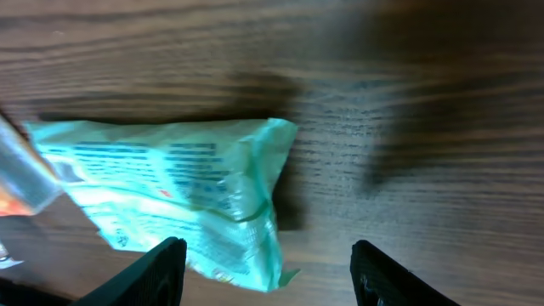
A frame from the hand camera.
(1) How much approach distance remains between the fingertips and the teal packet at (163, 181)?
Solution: ~17 millimeters
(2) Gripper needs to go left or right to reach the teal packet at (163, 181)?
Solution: left
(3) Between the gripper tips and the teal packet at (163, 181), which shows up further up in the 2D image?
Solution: the teal packet at (163, 181)
